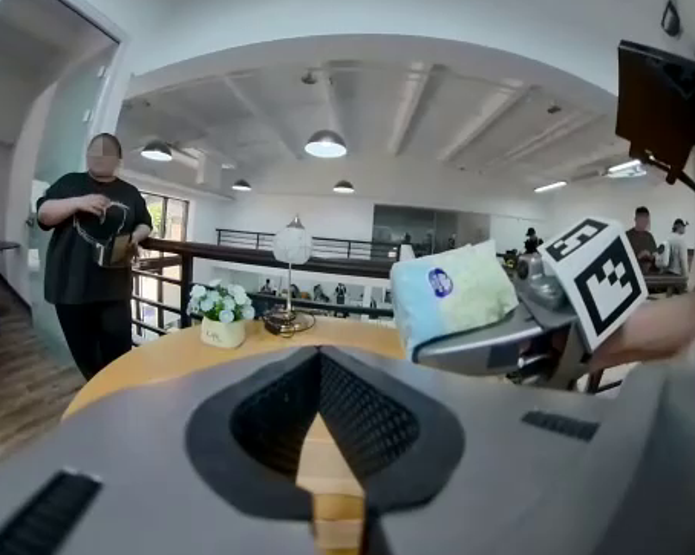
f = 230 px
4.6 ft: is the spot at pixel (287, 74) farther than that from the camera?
Yep.
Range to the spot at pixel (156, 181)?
11.4 ft.
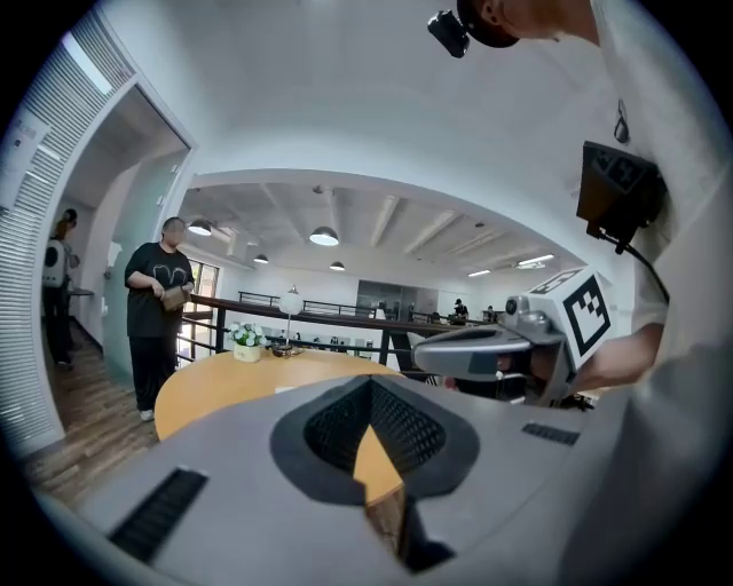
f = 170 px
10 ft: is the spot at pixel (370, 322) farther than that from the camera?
Nope.
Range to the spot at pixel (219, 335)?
3.4 ft.
